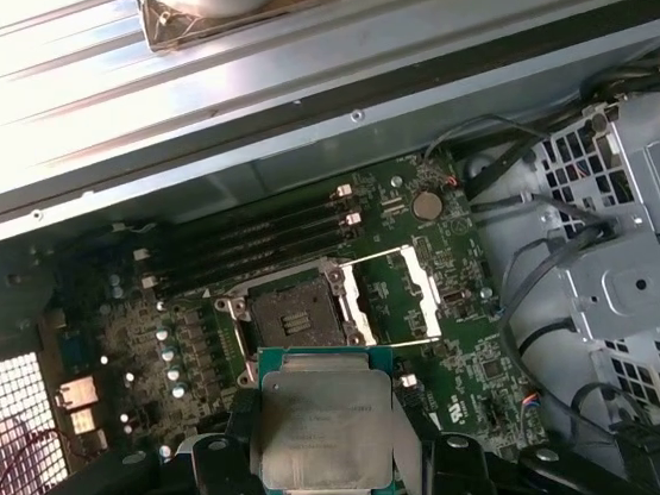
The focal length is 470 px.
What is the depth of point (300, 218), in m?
0.34
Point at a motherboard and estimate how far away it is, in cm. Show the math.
Location: (365, 257)
Edge pixels: (98, 395), (498, 298)
Apparent size = sqrt((498 - 98)^2 + (395 - 298)^2) = 412 px
Real size: about 28.2 cm
Distance from the camera = focal length * real size / apparent size = 470 * 28.2 / 412 = 32.2 cm
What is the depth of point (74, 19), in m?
0.38
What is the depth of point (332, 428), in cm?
15.1
